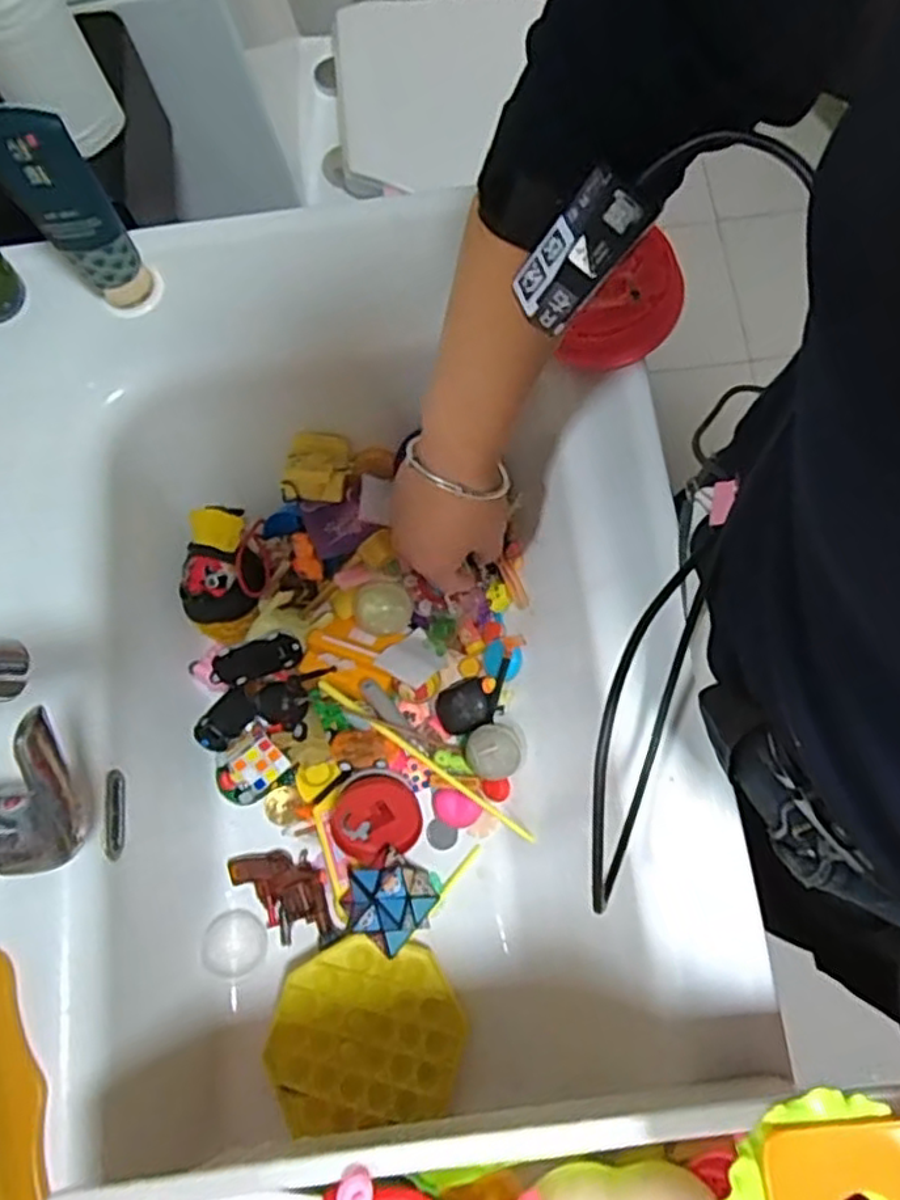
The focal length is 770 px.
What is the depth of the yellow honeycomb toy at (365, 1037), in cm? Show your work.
Endpoints: (267, 1037), (468, 1037)
Real size ≈ 13.7 cm
Size in the image = 468 - 267 = 201 px
Depth = focal length × real size / size in the image = 770 × 13.7 / 201 = 52.5 cm
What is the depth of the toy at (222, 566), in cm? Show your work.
Endpoints: (234, 508), (215, 641)
Real size ≈ 9.9 cm
Size in the image = √((234 - 215)² + (641 - 508)²) = 134 px
Depth = focal length × real size / size in the image = 770 × 9.9 / 134 = 56.9 cm
